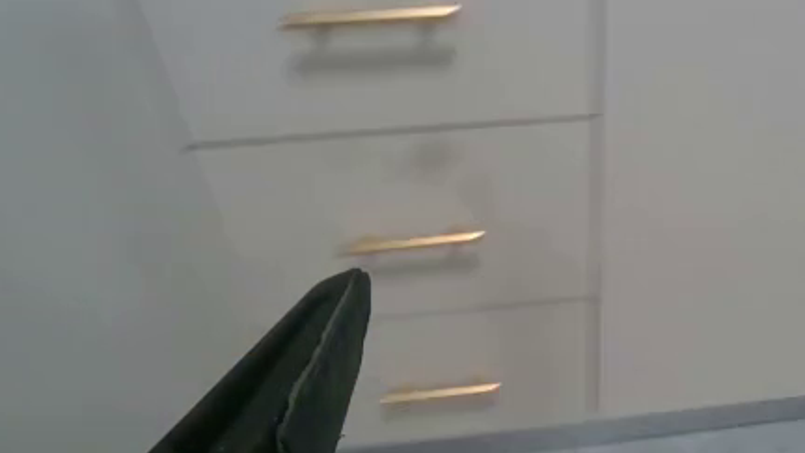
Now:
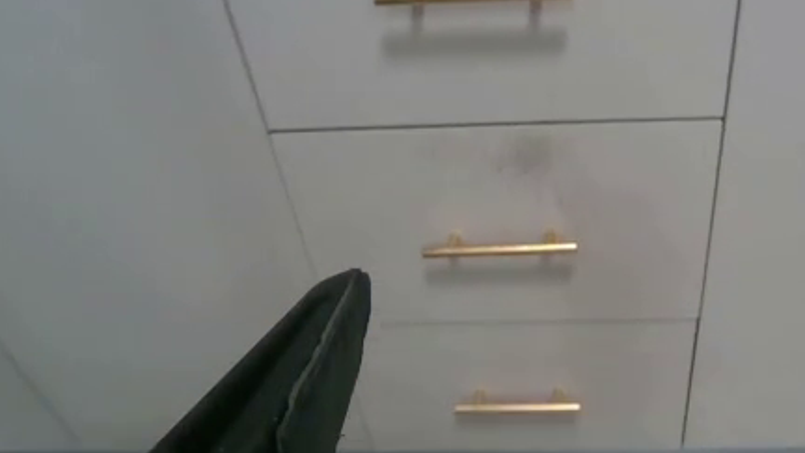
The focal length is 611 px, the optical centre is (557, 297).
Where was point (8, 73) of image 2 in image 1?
out of view
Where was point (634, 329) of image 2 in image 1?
[538, 309]
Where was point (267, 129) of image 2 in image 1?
[188, 144]
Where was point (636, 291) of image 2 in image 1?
[536, 274]
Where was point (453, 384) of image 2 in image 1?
[377, 379]
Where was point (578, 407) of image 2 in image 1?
[497, 387]
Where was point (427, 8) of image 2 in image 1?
[331, 31]
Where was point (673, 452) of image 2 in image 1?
[586, 425]
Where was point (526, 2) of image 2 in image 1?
[419, 23]
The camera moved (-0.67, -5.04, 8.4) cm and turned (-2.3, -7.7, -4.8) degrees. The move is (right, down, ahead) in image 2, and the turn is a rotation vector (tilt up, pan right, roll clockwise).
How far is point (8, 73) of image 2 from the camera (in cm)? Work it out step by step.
Match in image 1: out of view, so can't triangulate
Depth by eye ≈ 53.6 cm
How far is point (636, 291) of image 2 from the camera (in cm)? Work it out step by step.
Match in image 1: (536, 274)
Lens distortion: small
Without the rotation = (536, 274) rotated by (2.3, 7.7, 4.8) degrees = (621, 251)
Disparity in y = 251 - 291 = -40 px
Pixels from centre = 251 - 297 = -46 px
Depth = (focal length × move down - pixels from centre × move ahead) / disparity = (611 × (-5.04) - (-46) × 8.4) / (-40) = (-3079.44 - (-386.4)) / (-40) = -2693.04 / (-40) = 67.3 cm
